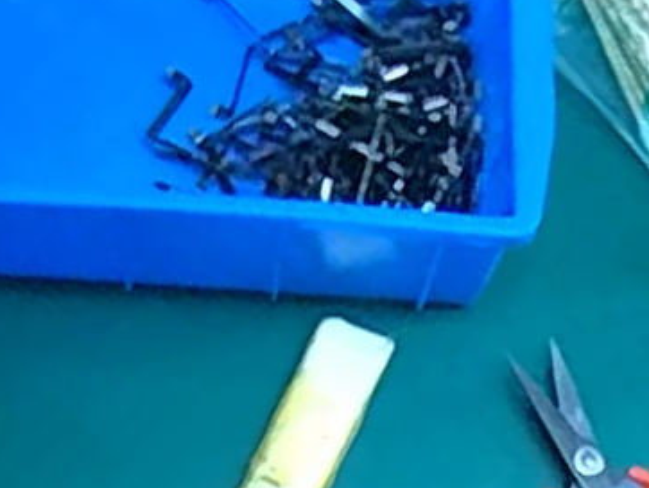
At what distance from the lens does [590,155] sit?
45.4 cm

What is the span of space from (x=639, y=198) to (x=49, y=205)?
0.20 metres

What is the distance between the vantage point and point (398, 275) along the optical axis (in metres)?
0.41

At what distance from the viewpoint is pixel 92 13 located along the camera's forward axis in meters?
0.45

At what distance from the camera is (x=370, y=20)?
1.536ft

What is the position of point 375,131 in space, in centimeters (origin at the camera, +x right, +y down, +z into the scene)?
(1.6, -3.6, 42.9)

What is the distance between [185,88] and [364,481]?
15.2 cm

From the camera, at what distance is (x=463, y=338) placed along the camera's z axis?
1.386 feet

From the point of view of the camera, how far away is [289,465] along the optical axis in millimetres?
395

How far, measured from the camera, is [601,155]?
454mm

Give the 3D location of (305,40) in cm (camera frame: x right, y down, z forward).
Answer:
(-0.7, -7.2, 47.2)

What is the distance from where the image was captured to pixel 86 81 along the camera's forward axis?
1.447 feet

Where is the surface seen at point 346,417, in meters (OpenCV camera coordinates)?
(0.007, 0.054, 0.407)

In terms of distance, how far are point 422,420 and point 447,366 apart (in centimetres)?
2.0

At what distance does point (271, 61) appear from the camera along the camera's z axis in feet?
1.52
